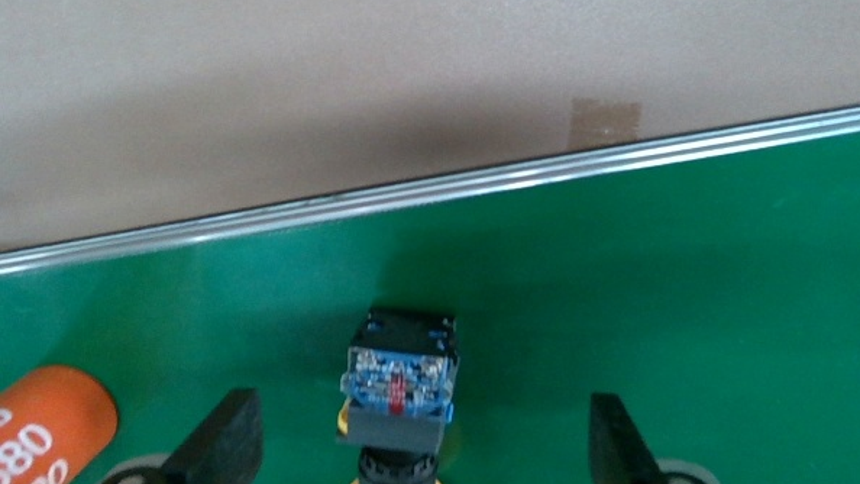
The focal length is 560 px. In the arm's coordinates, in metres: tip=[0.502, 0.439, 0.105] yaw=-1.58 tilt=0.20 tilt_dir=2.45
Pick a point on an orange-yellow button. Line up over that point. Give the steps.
Orange-yellow button: at (401, 387)
Going straight down, the gripper lands at: (440, 373)
Offset right in the image: about -0.013 m
Offset up in the image: about -0.005 m
Image right, in the arm's axes = (cos(yaw), sin(yaw)) = (cos(-1.58), sin(-1.58)) = (-0.009, -1.000)
Image up, in the arm's axes = (-sin(yaw), cos(yaw)) = (1.000, -0.009)
Move = offset right * image right + offset up * image up = -0.013 * (-0.009, -1.000) + (-0.005) * (1.000, -0.009) = (-0.005, 0.013) m
Goal = tip + move = (0.502, 0.439) + (-0.005, 0.013) = (0.497, 0.452) m
Distance to move = sqrt((-0.005)^2 + 0.013^2) = 0.014 m
Lined up already (within 0.02 m)? 0.014 < 0.02, so yes
